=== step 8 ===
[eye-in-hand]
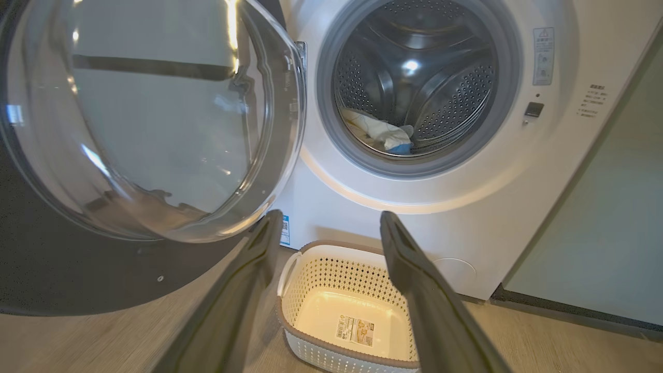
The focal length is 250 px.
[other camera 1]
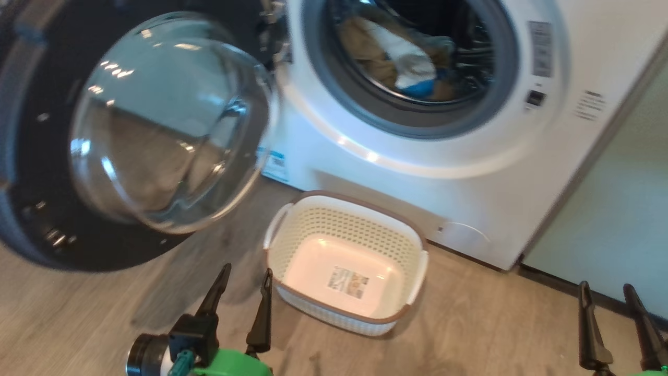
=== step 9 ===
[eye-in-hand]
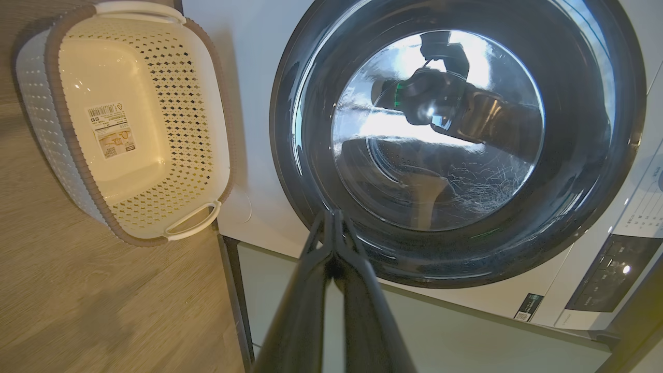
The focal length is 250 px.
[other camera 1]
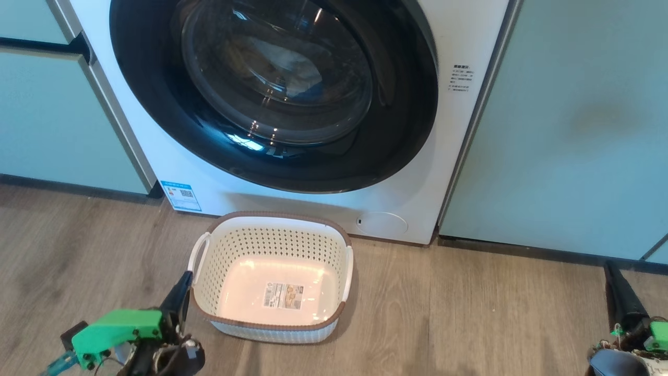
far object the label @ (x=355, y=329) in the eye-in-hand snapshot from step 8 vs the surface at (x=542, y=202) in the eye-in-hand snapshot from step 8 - the label @ (x=355, y=329) in the eye-in-hand snapshot from step 8
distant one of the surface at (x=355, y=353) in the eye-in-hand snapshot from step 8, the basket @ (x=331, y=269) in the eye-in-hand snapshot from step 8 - the basket @ (x=331, y=269) in the eye-in-hand snapshot from step 8
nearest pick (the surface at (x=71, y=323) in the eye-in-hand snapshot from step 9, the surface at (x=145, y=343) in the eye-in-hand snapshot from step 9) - the surface at (x=71, y=323) in the eye-in-hand snapshot from step 9
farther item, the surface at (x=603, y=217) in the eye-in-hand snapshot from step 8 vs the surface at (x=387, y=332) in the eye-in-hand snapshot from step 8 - the surface at (x=387, y=332) in the eye-in-hand snapshot from step 8
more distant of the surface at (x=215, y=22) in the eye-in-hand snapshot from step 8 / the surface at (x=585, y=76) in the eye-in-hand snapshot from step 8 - the surface at (x=585, y=76) in the eye-in-hand snapshot from step 8
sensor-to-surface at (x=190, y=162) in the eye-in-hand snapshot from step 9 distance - 493 mm
